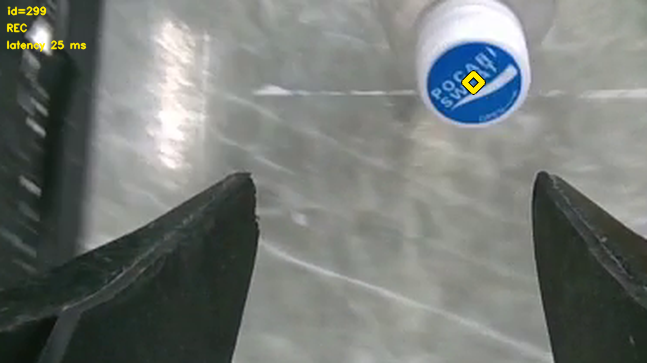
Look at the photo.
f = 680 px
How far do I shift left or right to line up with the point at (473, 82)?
1.9 centimetres right
